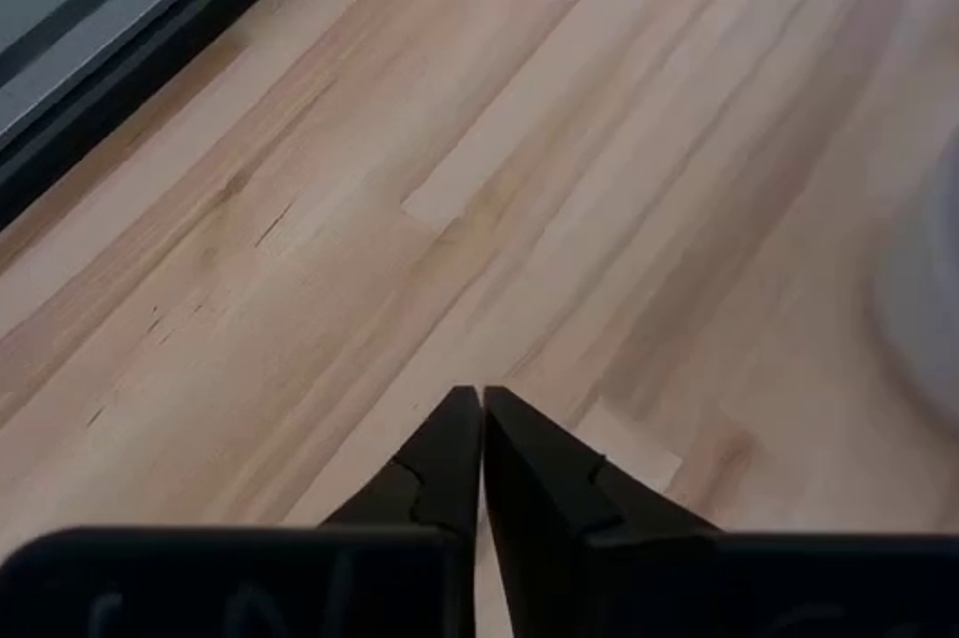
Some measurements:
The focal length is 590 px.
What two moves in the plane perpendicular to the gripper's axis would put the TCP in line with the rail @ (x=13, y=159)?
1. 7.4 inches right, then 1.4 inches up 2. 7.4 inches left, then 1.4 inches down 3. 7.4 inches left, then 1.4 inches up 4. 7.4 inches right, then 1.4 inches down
3
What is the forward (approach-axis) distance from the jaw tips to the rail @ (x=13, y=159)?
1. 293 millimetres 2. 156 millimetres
2
